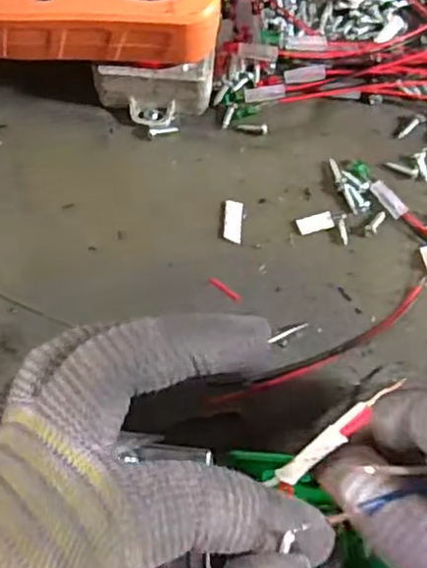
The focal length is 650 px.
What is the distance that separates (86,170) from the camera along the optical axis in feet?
0.96

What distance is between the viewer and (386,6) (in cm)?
32.3

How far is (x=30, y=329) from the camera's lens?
268 mm

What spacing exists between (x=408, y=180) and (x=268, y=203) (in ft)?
0.21

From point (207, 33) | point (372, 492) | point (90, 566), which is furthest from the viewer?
point (207, 33)

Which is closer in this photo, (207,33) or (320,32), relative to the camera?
(207,33)

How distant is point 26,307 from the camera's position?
0.886ft

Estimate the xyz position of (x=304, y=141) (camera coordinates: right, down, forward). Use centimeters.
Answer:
(4.3, -6.7, 30.6)

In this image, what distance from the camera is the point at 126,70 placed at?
0.881 ft

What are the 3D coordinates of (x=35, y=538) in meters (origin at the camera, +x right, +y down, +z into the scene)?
(-0.043, 0.060, 0.156)

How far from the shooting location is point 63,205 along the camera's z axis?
0.29 meters

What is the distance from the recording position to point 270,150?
302 mm

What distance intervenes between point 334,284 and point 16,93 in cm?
17.3

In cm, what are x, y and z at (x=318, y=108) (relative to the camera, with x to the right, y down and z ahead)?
(5.0, -8.4, 30.8)

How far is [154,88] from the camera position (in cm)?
28.1

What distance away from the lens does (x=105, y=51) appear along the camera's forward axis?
0.840ft

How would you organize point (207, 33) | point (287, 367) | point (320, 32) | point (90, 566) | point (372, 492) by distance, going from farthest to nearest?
point (320, 32) → point (287, 367) → point (207, 33) → point (372, 492) → point (90, 566)

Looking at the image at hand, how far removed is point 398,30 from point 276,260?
133 mm

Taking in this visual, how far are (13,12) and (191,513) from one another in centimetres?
18.9

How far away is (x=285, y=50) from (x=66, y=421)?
212 millimetres

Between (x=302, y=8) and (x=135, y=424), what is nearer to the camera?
(x=135, y=424)
